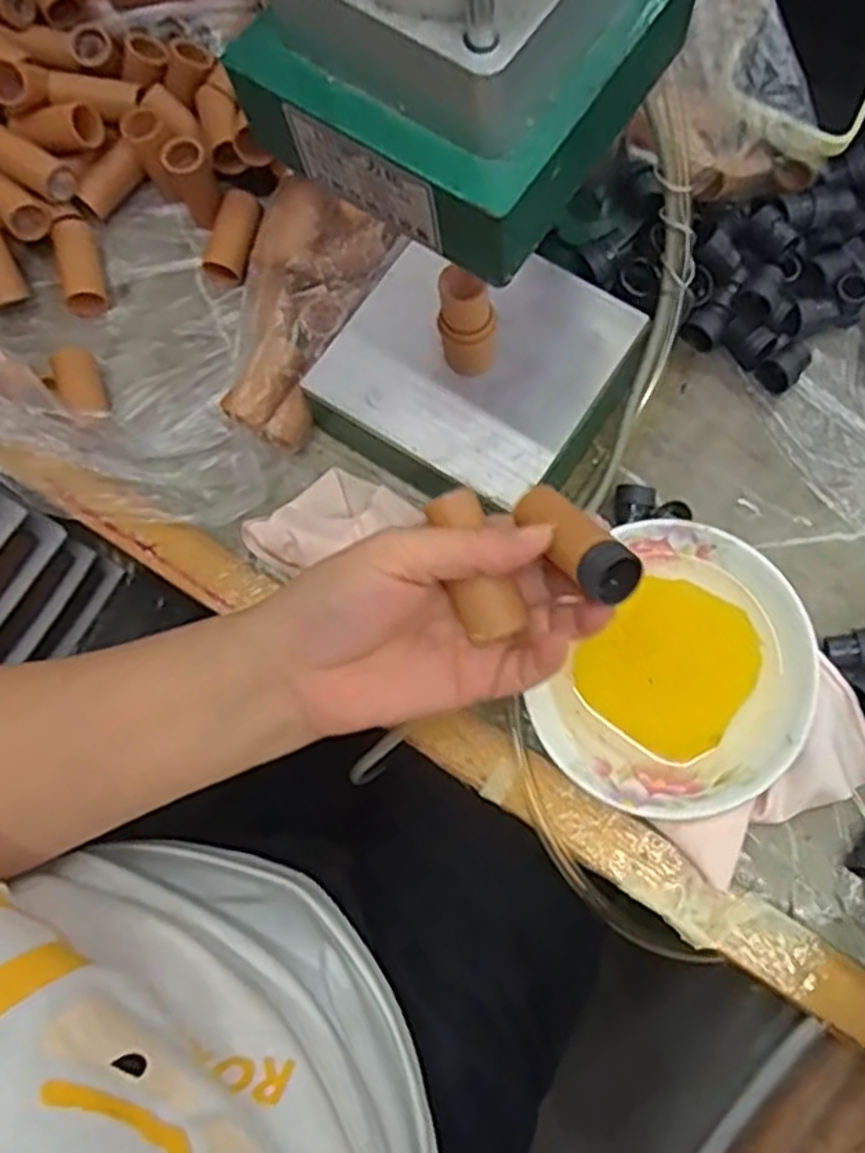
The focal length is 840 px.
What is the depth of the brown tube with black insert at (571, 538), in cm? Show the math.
Opposite edges: (523, 494), (631, 594)
True size ≈ 5.3 cm
Size in pixels = √((631 − 523)² + (594 − 494)²) = 147 px
Distance = focal length × true size ÷ size in pixels = 840 × 5.3 ÷ 147 = 30.3 cm
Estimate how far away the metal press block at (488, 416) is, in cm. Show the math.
Opposite edges: (345, 324), (603, 465)
True size ≈ 14.6 cm
Size in pixels = √((603 − 345)² + (465 − 324)²) = 294 px
Distance = focal length × true size ÷ size in pixels = 840 × 14.6 ÷ 294 = 41.7 cm
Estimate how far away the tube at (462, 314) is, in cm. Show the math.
Opposite edges: (465, 270), (465, 376)
True size ≈ 4.7 cm
Size in pixels = 376 − 270 = 106 px
Distance = focal length × true size ÷ size in pixels = 840 × 4.7 ÷ 106 = 37.2 cm
